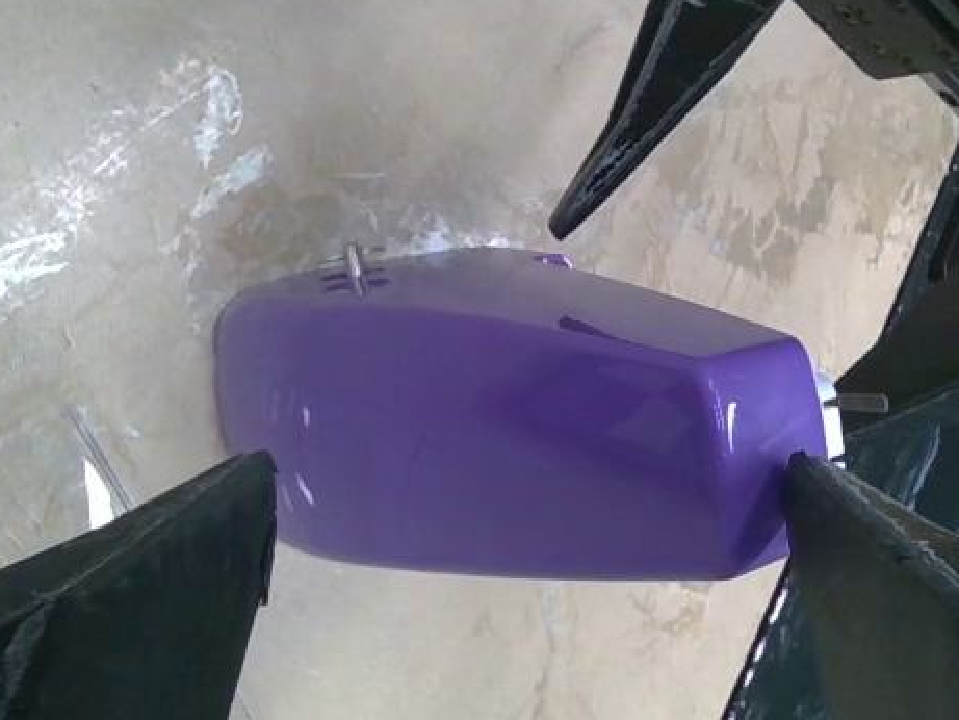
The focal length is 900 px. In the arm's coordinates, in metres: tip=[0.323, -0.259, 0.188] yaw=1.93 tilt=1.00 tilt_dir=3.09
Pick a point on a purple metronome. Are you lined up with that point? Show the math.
Purple metronome: at (510, 435)
Going straight down, the gripper lands at: (445, 457)
Gap right in the picture ~ 0.006 m
Gap up in the picture ~ 0.005 m
Picture right, in the arm's axes = (cos(yaw), sin(yaw)) = (cos(1.93), sin(1.93)) = (-0.352, 0.936)
Picture up, in the arm's axes = (-sin(yaw), cos(yaw)) = (-0.936, -0.352)
Move = gap right * picture right + gap up * picture up = 0.006 * (-0.352, 0.936) + 0.005 * (-0.936, -0.352) = (-0.007, 0.004) m
New position = tip + move = (0.323, -0.259) + (-0.007, 0.004) = (0.316, -0.255) m
Length of the move = sqrt((-0.007)**2 + 0.004**2) = 0.008 m
Lined up (within 0.02 m)? 0.008 < 0.02, so yes
